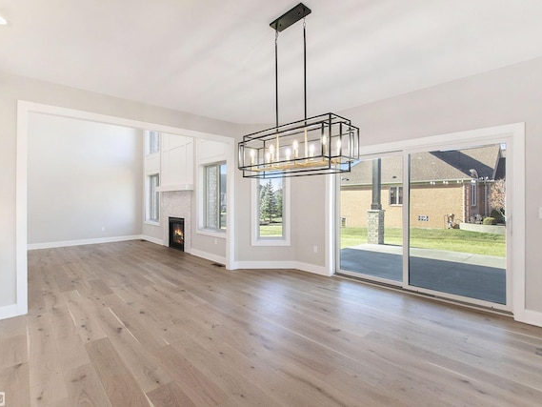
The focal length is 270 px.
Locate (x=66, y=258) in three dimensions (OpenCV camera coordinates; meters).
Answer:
(-4.59, 1.24, 6.39)

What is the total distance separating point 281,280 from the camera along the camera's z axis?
4.46 metres

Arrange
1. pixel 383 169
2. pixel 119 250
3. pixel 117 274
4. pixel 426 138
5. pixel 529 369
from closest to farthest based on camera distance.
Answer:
pixel 529 369
pixel 426 138
pixel 383 169
pixel 117 274
pixel 119 250

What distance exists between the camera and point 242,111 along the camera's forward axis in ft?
14.9

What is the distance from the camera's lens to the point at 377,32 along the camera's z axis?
2.35m

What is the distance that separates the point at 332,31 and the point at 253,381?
2927mm

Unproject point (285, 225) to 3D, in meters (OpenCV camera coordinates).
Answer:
(0.29, 0.43, 5.33)

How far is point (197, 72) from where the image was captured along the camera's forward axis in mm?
3205

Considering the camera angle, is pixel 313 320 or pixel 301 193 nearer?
pixel 313 320

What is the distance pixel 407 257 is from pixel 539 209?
1.58 meters

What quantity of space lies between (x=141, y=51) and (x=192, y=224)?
183 inches

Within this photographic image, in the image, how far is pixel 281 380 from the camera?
2020 millimetres

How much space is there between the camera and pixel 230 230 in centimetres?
533

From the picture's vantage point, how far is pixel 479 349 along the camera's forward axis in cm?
233

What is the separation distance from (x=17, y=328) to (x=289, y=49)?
4.01 meters

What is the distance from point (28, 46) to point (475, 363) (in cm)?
492

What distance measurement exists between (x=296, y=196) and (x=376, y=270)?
1.92 m

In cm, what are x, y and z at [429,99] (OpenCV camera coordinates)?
(209, -137, 348)

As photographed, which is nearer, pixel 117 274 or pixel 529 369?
pixel 529 369

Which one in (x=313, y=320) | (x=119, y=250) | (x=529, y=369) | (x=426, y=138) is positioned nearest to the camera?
(x=529, y=369)

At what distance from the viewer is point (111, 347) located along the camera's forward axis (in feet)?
8.34

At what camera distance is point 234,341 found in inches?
102

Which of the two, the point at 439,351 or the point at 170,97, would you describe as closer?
the point at 439,351
